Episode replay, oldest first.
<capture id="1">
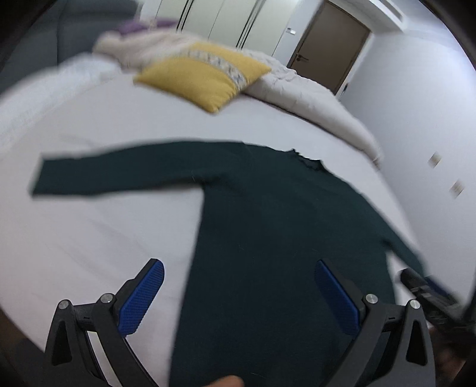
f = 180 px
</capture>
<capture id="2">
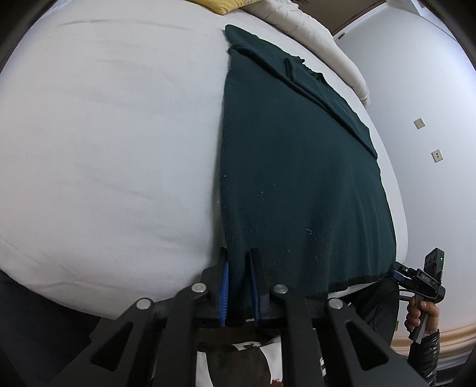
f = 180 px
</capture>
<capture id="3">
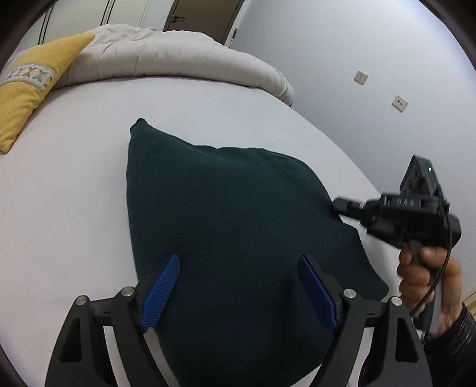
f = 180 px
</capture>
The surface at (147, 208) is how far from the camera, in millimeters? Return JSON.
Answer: {"estimate_mm": 133}
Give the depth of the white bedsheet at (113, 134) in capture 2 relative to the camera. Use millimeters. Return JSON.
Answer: {"estimate_mm": 100}
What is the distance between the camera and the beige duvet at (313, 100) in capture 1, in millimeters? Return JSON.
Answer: {"estimate_mm": 721}
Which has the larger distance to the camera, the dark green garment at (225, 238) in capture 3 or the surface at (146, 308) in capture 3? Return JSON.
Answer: {"estimate": "dark green garment at (225, 238) in capture 3"}
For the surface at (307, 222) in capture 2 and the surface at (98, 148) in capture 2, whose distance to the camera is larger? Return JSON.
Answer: {"estimate": "surface at (307, 222) in capture 2"}
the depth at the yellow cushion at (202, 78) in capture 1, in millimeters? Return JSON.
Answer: {"estimate_mm": 504}
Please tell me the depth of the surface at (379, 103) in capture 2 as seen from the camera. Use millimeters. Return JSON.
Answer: {"estimate_mm": 1186}
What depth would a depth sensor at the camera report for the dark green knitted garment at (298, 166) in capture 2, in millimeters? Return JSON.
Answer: {"estimate_mm": 185}
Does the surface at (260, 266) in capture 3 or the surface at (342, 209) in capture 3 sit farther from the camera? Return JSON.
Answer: {"estimate": "surface at (342, 209) in capture 3"}
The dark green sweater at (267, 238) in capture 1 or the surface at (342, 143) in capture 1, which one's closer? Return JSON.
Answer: {"estimate": "dark green sweater at (267, 238) in capture 1"}
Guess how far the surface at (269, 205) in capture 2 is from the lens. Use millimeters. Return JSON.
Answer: {"estimate_mm": 149}
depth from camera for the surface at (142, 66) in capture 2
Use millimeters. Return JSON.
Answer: {"estimate_mm": 127}
